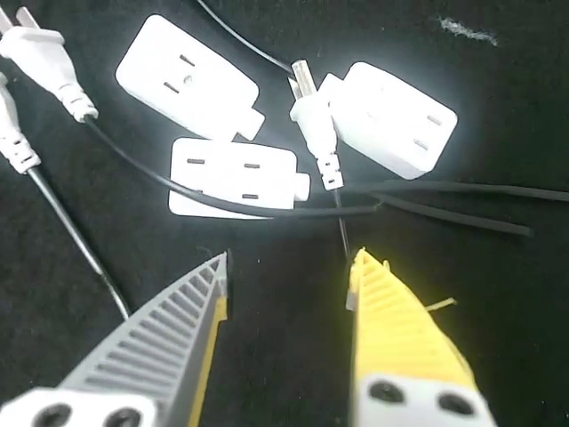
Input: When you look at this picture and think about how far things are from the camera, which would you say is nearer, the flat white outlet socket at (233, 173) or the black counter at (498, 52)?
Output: the flat white outlet socket
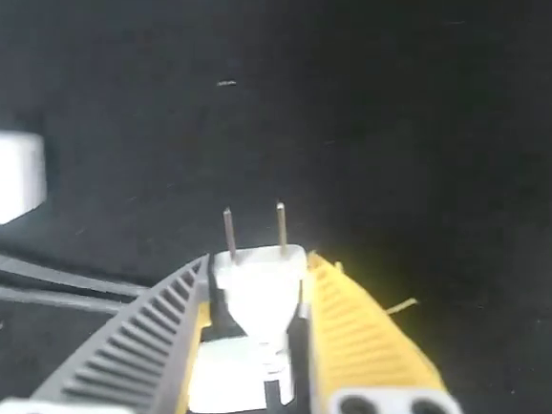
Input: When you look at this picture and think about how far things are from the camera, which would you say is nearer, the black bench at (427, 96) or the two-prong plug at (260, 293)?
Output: the two-prong plug
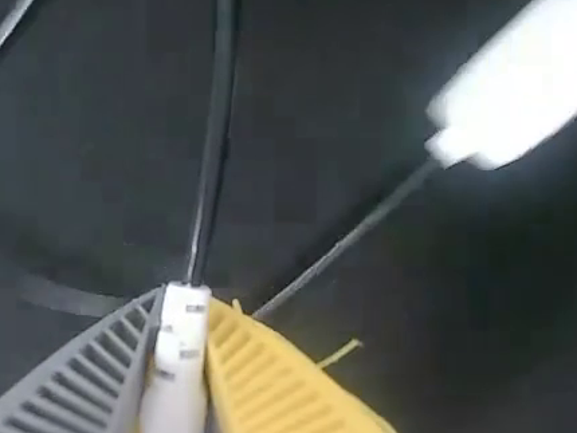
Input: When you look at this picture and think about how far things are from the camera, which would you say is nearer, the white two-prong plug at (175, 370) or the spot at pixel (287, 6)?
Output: the white two-prong plug at (175, 370)
